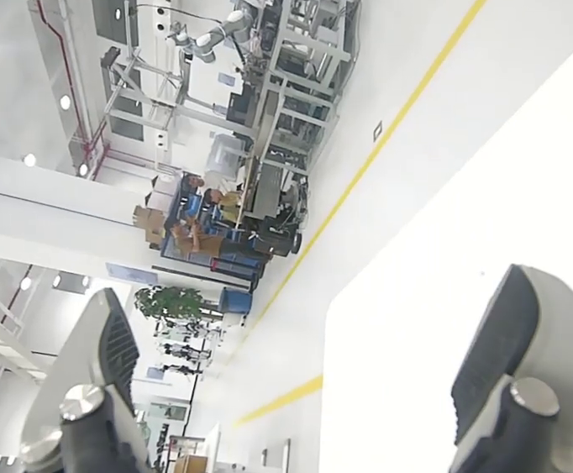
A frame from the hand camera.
[request] Need to know the nearer one: pixel x=279, y=449 or pixel x=309, y=7.
[reply] pixel x=279, y=449
[request] How far away from the viewer does pixel x=200, y=368 sit in meters?
[reply] 6.82m
[request] Does pixel x=394, y=180 or pixel x=95, y=86 sit farther from the camera?
[reply] pixel x=95, y=86
[request] What's the camera depth reading for pixel x=74, y=231 in meters?
[reply] 5.15m
[request] Pixel x=327, y=18 is how far from the camera in meters?
[reply] 4.25m
[request] Distance of pixel x=200, y=368 relative to pixel x=394, y=180 in meters?
[reply] 5.73m
[request] What is the direct line distance between pixel x=279, y=449 and pixel x=309, y=7 in meters?
[reply] 4.43m
